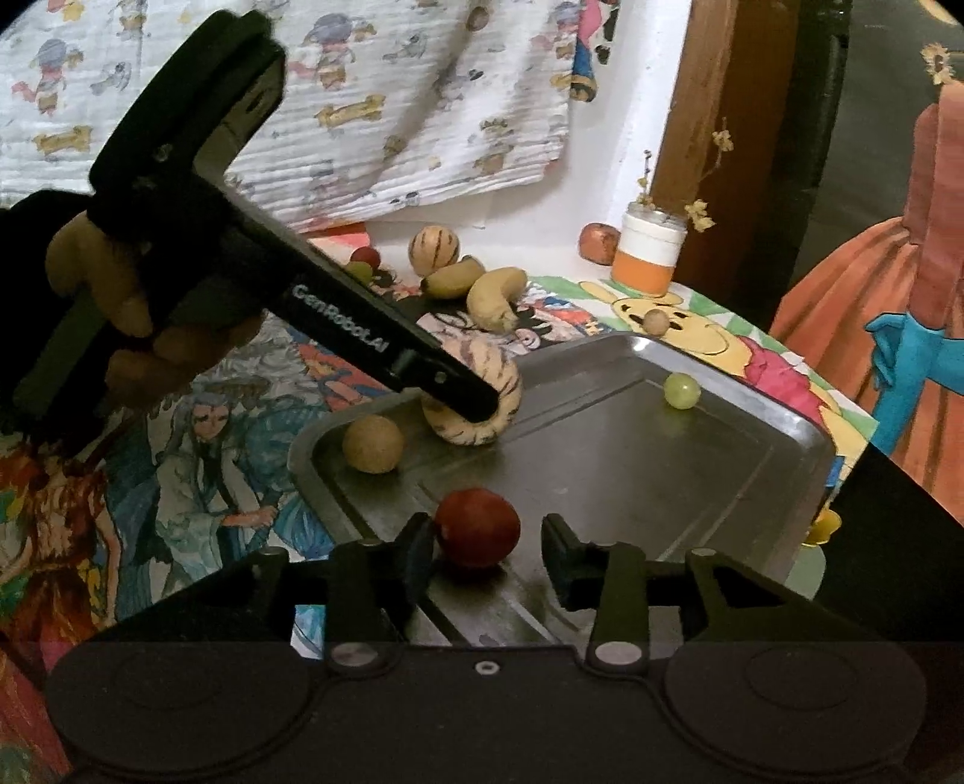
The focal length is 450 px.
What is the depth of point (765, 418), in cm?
28.9
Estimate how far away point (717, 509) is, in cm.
21.0
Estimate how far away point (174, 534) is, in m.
0.15
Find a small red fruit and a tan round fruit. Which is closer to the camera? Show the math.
Small red fruit: pixel (476, 523), depth ~ 14.2 cm
Tan round fruit: pixel (373, 445), depth ~ 19.8 cm
Comparison: 14.2 < 19.8
Answer: small red fruit
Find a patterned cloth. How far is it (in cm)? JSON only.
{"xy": [413, 102], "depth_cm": 39.2}
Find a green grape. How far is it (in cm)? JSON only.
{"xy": [681, 390], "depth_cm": 28.4}
